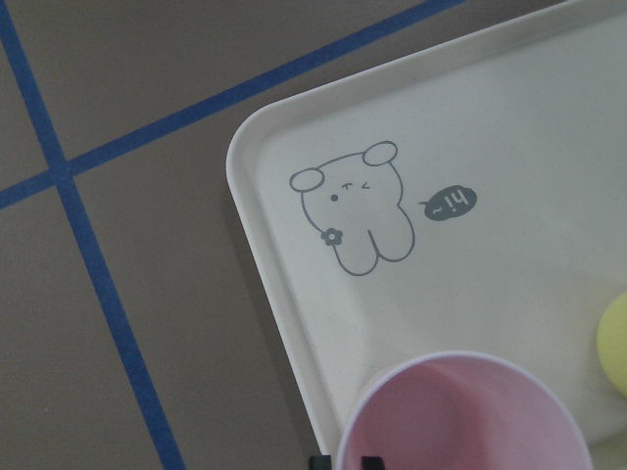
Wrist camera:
**Estimate the distance that separates the point at (x=193, y=154) and the point at (x=384, y=386).
A. 156 mm
B. 82 mm**
A

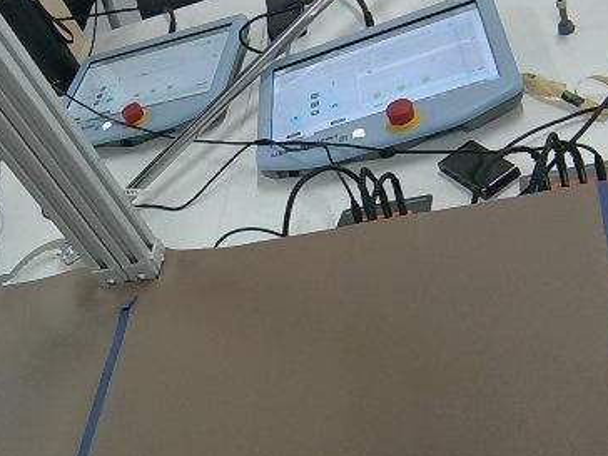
**Estimate the distance that separates the point at (x=283, y=204) and the point at (x=289, y=39).
A. 119 mm
B. 27 mm
C. 251 mm
D. 57 mm**
C

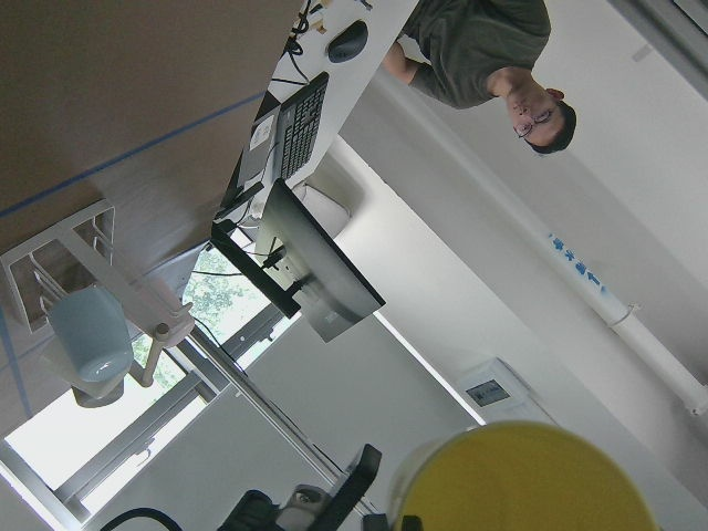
**Estimate the distance that separates the point at (x=324, y=127) and the point at (x=655, y=137).
A. 1599 mm
B. 961 mm**
A

